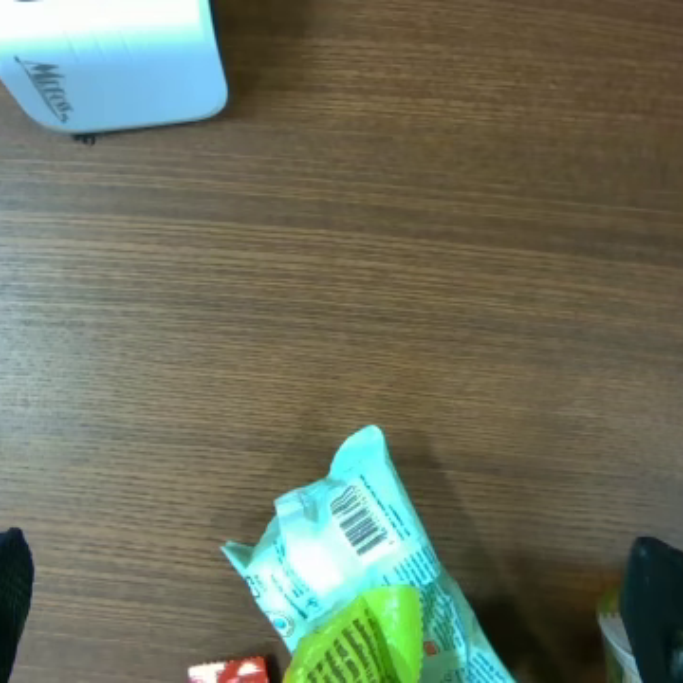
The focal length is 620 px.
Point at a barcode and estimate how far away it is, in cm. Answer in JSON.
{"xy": [355, 518], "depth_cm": 22.2}
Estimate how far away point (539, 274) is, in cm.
27.5
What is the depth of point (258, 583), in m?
0.23
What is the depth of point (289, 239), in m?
0.28
